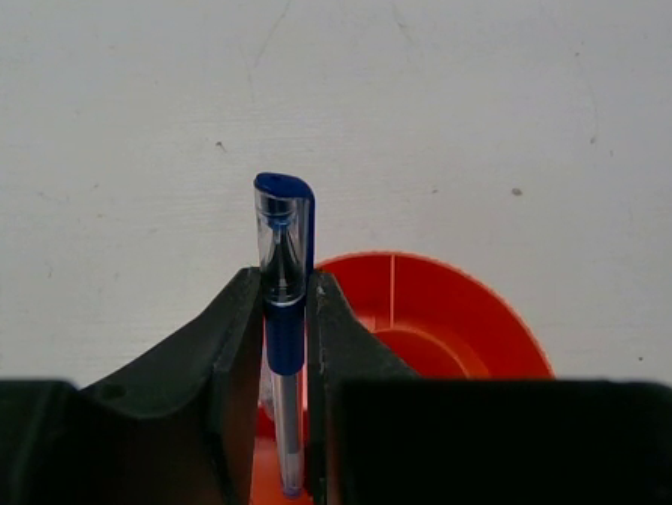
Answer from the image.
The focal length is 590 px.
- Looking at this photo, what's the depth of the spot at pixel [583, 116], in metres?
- 0.431 m
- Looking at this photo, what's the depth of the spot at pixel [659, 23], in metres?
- 0.467 m
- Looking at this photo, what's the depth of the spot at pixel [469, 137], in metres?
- 0.421 m
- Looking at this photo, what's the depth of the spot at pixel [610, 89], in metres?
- 0.441 m
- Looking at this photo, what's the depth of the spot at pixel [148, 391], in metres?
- 0.075 m
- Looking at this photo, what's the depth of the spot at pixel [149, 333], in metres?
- 0.358 m
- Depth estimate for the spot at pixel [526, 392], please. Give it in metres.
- 0.035 m
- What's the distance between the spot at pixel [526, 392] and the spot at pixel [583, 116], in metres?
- 0.443 m
